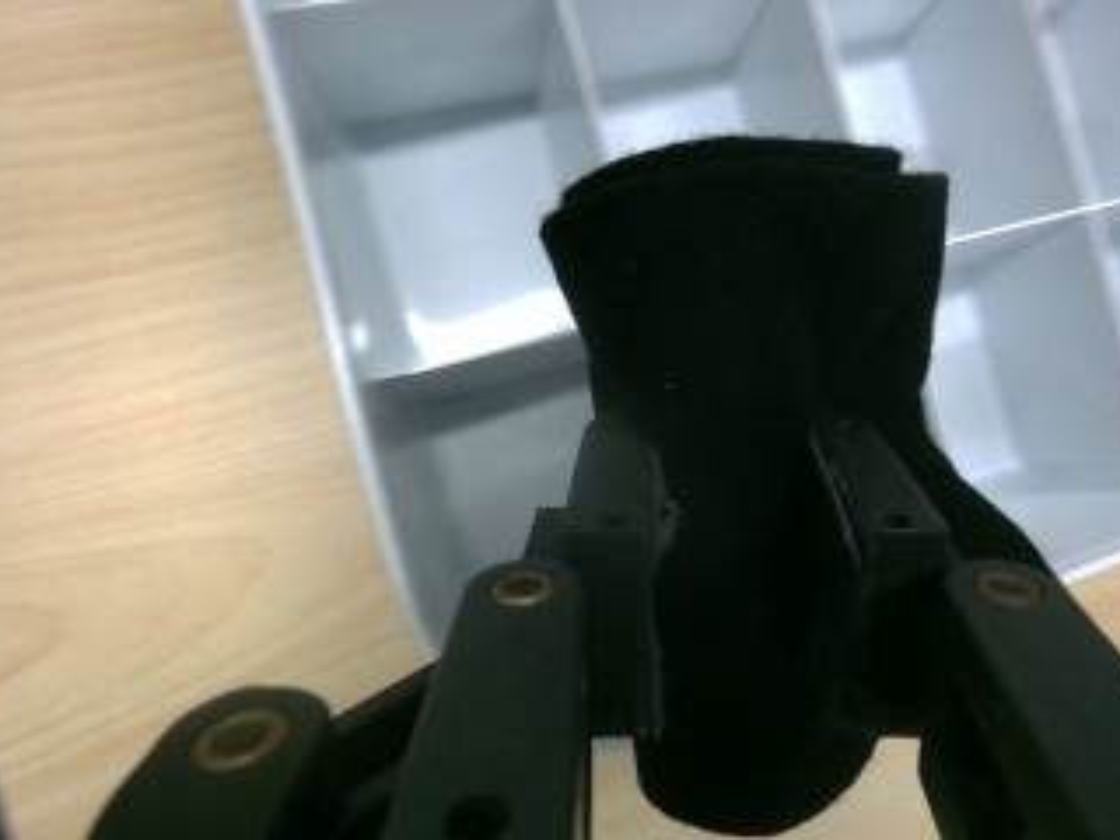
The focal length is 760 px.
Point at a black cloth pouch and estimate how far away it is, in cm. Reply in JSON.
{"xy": [747, 250], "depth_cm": 8.8}
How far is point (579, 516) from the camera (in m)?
0.079
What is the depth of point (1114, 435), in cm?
20.8
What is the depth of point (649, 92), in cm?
22.7
